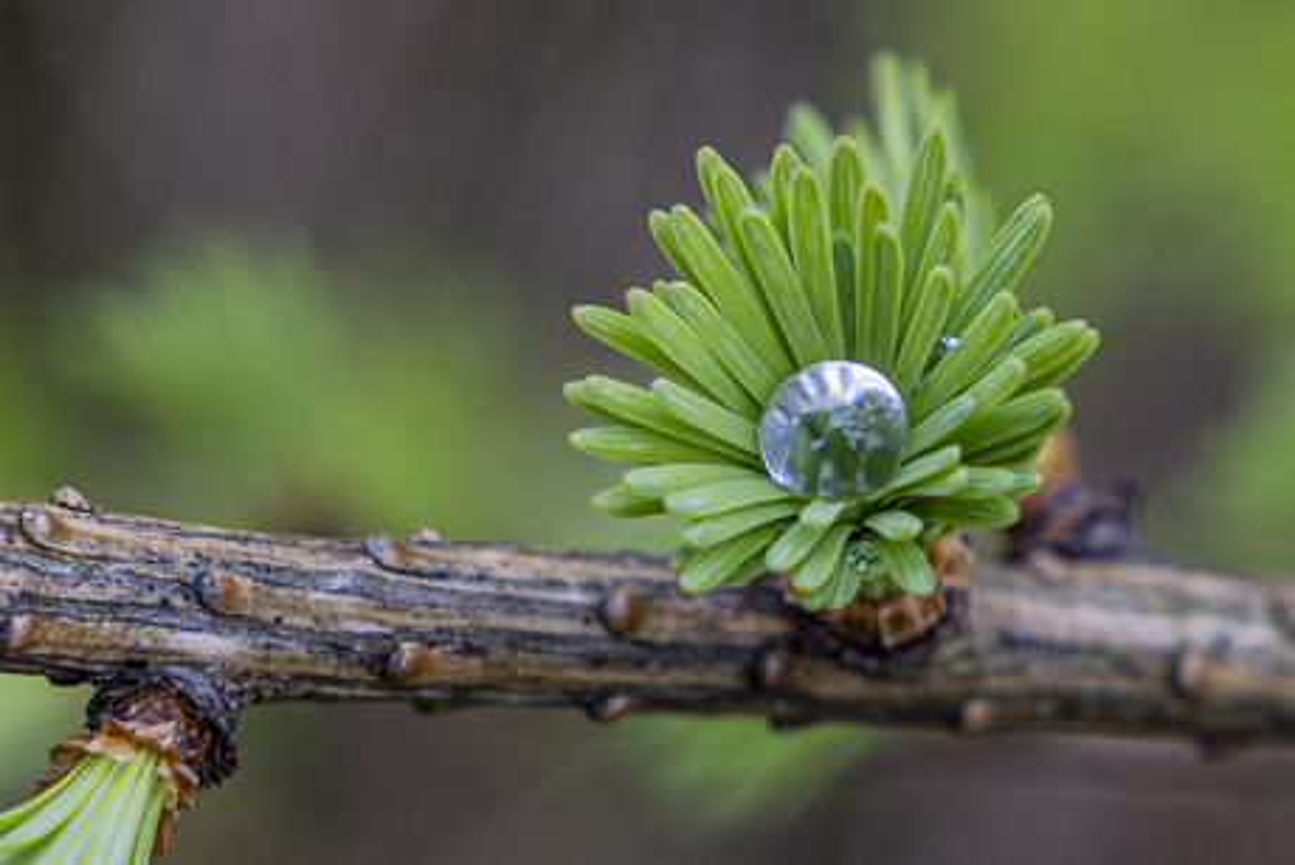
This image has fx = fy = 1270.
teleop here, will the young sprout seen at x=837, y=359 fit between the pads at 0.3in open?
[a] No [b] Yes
[a]
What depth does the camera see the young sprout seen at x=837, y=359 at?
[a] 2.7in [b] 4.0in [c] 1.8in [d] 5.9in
[c]
